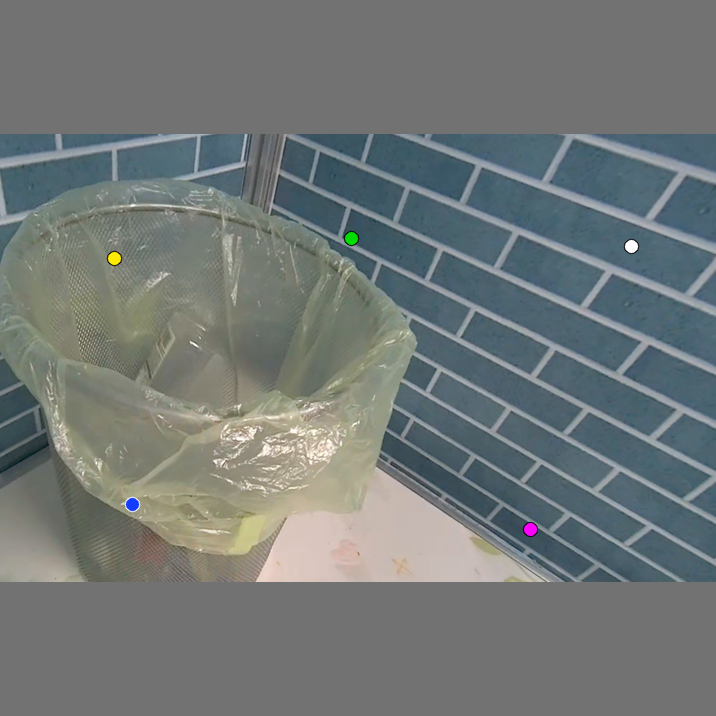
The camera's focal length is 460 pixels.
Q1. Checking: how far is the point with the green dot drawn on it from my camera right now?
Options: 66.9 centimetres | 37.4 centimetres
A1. 66.9 centimetres

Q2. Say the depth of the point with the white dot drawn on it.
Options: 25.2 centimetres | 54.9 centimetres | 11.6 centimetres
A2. 54.9 centimetres

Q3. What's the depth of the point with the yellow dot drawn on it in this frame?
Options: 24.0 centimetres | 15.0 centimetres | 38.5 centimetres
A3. 38.5 centimetres

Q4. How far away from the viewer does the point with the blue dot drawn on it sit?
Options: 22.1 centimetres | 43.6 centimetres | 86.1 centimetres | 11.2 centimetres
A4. 22.1 centimetres

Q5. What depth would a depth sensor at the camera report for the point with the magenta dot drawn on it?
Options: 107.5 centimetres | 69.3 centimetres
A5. 69.3 centimetres

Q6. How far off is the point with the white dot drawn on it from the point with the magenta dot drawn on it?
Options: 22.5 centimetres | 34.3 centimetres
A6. 34.3 centimetres

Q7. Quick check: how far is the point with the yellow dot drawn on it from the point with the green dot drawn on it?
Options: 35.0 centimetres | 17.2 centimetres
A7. 35.0 centimetres

